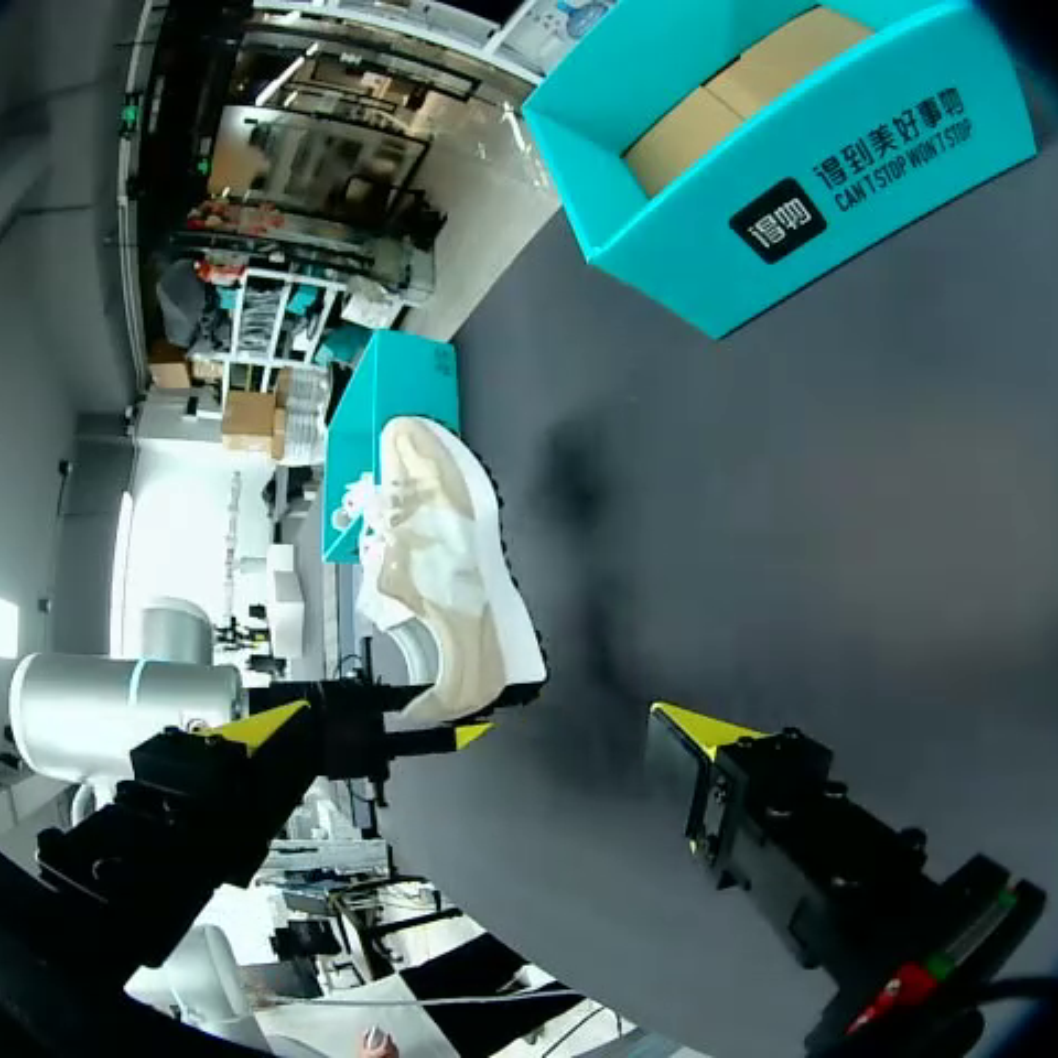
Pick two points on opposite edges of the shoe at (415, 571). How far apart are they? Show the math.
Physical span ≈ 11.7 cm
Opposite edges: (363, 587), (501, 547)
Apparent span = √((501 - 363)² + (587 - 547)²) = 144 px
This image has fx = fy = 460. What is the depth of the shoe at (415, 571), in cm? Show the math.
Distance from the camera = focal length × physical span / apparent span = 460 × 11.7 / 144 = 37.4 cm
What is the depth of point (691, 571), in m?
0.333
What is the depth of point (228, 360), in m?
3.632
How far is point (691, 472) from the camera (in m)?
0.337
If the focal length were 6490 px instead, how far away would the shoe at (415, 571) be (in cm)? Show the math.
Distance from the camera = focal length × physical span / apparent span = 6490 × 11.7 / 144 = 527.3 cm
